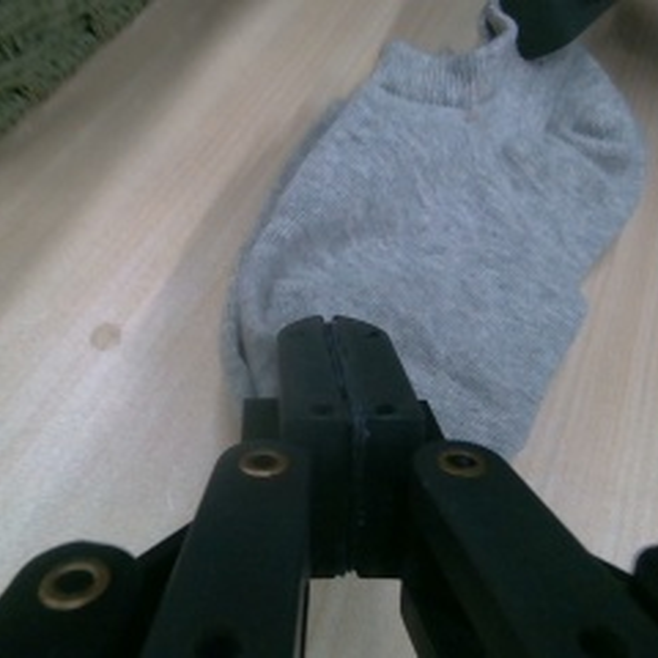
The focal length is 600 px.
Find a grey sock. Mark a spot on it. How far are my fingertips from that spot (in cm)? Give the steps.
Where the fingertips would meet: pixel (322, 368), depth ≈ 11.4 cm
Grey sock: pixel (451, 209), depth ≈ 15.5 cm
Ahead = object depth - fingertip depth = 15.5 - 11.4 = 4.1 cm
Right of the fingertips ≈ 3.7 cm
Down from the fingertips ≈ -3.9 cm
Total distance = sqrt(ahead^2 + right^2 + down^2) = sqrt(4.1^2 + 3.7^2 + (-3.9)^2) = 6.8 cm
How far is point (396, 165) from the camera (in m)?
0.15
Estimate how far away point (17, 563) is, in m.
0.10
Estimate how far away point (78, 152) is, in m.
0.15
